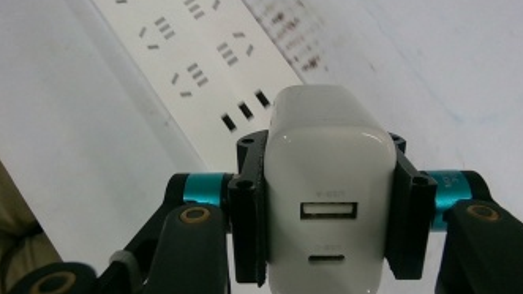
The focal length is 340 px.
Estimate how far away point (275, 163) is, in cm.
8.4
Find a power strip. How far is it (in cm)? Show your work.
Location: (210, 62)
Endpoints: (145, 76), (244, 7)
Span in pixels = √((244 − 145)² + (76 − 7)²) = 121 px
True span ≈ 8.4 cm
Distance from the camera = focal length × true span ÷ span in pixels = 340 × 8.4 ÷ 121 = 23.6 cm
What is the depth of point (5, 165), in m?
0.261
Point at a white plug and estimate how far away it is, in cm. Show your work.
Location: (329, 163)
Endpoints: (267, 196), (387, 196)
Span in pixels = 387 − 267 = 120 px
True span ≈ 3.1 cm
Distance from the camera = focal length × true span ÷ span in pixels = 340 × 3.1 ÷ 120 = 8.8 cm
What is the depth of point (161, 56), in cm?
23.9
